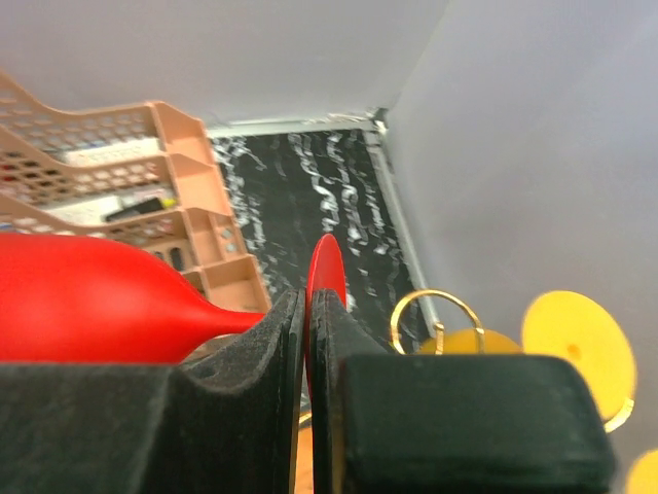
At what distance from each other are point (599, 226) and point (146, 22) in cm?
52.9

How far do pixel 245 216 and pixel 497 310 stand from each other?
0.366 meters

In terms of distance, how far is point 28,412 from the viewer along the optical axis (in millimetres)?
30

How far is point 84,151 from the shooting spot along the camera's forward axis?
50.7 centimetres

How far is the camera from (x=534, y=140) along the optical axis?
0.416 m

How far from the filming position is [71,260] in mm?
173

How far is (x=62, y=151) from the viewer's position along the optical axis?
514 mm

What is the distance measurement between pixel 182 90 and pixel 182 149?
8.3 centimetres

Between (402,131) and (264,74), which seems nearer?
(264,74)

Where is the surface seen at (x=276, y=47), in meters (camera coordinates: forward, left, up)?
(0.549, 0.073, 0.277)

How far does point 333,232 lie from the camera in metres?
0.617

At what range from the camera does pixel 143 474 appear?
3.0cm

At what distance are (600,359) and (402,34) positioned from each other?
1.688ft

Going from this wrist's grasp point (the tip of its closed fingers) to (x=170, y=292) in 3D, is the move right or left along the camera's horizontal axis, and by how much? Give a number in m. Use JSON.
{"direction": "left", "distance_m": 0.062}

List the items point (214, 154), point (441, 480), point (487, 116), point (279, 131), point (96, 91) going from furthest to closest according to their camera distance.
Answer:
point (279, 131) → point (214, 154) → point (96, 91) → point (487, 116) → point (441, 480)

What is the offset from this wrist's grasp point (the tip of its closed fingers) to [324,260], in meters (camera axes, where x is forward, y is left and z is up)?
(0.014, -0.006, 0.013)

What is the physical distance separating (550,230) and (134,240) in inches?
19.04

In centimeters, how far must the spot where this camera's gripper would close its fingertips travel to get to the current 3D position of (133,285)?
7.9

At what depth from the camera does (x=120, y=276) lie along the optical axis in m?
0.173

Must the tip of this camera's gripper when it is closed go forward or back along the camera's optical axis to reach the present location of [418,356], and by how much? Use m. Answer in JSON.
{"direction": "back", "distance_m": 0.115}

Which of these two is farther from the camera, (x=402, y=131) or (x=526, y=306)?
(x=402, y=131)

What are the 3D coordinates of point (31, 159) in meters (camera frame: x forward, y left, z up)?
(0.429, 0.320, 0.098)

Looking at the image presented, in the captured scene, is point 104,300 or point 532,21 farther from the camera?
point 532,21

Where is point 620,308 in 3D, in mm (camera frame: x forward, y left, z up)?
(348, -253, -50)

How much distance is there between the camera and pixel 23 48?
457 millimetres

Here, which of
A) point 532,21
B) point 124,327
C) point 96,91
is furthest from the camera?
point 96,91

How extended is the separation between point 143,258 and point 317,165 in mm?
495
